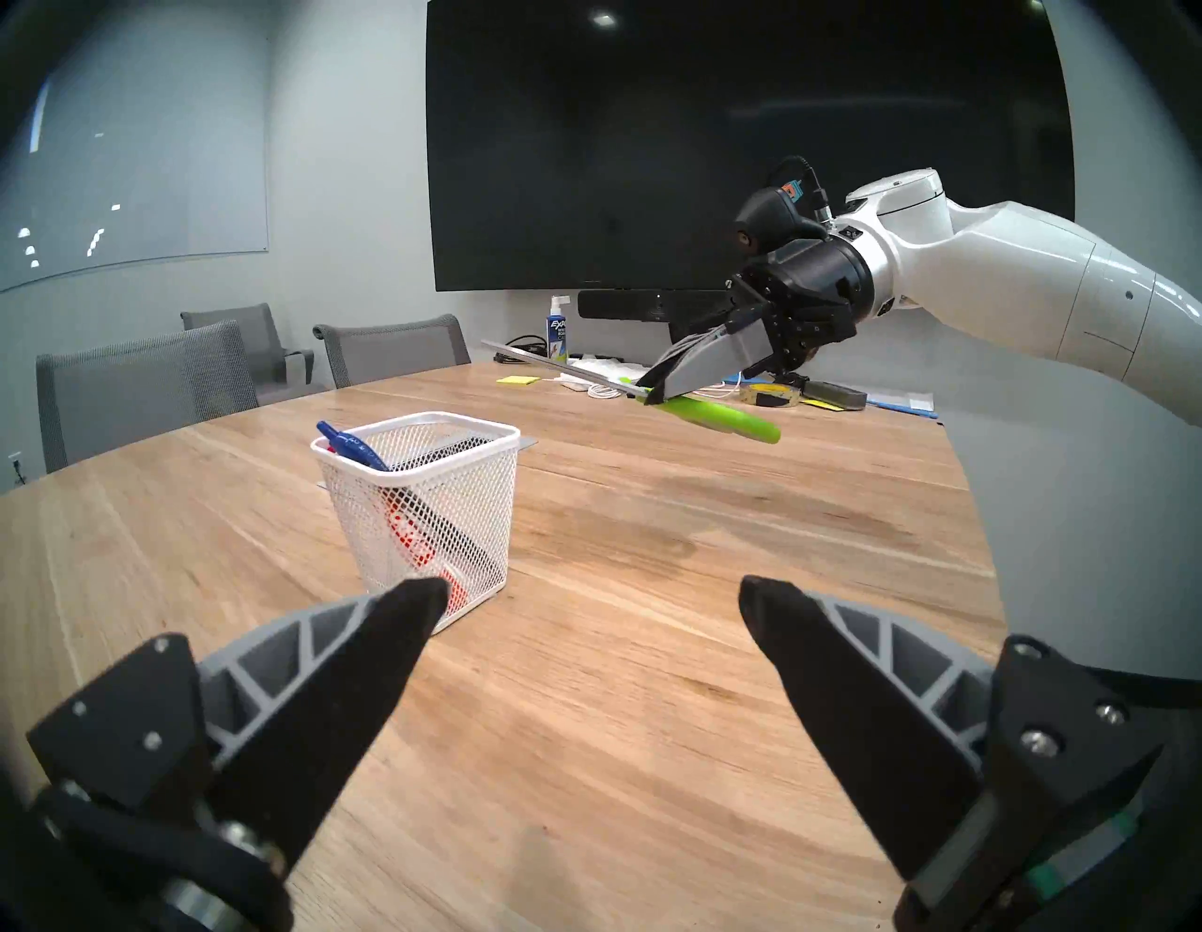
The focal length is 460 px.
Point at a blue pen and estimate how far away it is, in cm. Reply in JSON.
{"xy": [348, 445], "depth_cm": 23.0}
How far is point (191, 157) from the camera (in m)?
1.625
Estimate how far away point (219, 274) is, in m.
1.929
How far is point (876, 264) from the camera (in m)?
0.291
